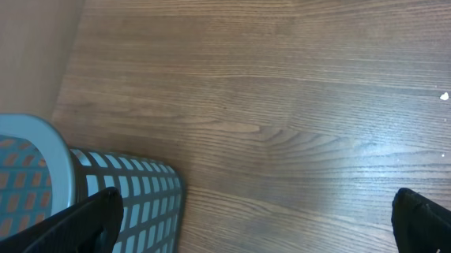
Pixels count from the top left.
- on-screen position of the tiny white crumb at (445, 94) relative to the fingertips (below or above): above
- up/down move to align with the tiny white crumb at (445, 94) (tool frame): down 0.075 m
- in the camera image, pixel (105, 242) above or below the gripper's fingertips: below
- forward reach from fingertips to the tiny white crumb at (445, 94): 0.292 m
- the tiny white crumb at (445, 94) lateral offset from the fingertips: right 0.292 m
